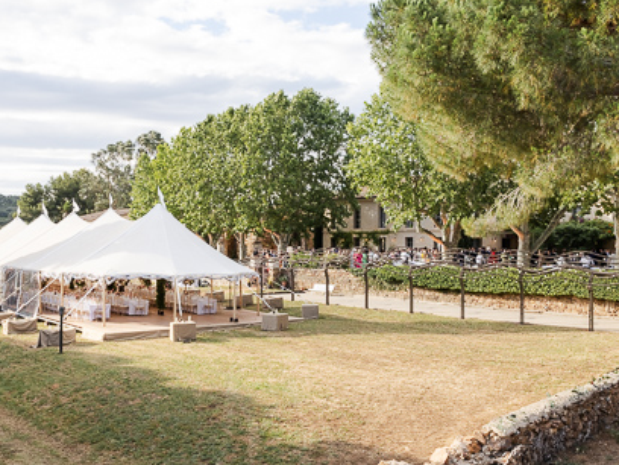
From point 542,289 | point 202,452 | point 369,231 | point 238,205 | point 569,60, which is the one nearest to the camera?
point 202,452

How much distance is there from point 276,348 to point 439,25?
8.54 metres

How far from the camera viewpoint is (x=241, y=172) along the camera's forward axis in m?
39.8

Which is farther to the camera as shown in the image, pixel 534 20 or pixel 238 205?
pixel 238 205

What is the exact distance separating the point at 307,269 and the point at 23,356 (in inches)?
843

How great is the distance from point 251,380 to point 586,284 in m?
14.9

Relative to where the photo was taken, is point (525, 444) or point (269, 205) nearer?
point (525, 444)

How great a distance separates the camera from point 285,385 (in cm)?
1165

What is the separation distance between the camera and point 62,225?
25.4 metres

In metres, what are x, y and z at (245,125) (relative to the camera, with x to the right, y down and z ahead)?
(-4.23, -7.02, 41.38)

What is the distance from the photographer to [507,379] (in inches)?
473

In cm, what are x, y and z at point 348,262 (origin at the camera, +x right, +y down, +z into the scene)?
(205, 156, 3397)

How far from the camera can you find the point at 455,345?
52.7 feet

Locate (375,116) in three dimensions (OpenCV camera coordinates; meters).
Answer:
(3.41, -6.01, 32.76)

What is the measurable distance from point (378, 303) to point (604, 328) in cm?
974

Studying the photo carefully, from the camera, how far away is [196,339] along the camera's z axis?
1691 centimetres

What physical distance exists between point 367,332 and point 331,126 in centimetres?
2566

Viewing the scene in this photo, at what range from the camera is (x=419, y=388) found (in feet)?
37.4

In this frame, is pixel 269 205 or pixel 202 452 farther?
pixel 269 205

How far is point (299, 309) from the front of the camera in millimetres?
23065

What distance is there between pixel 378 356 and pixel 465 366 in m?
2.10

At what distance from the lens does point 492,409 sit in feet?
32.4

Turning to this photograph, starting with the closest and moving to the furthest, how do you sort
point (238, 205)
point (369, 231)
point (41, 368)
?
point (41, 368) < point (238, 205) < point (369, 231)
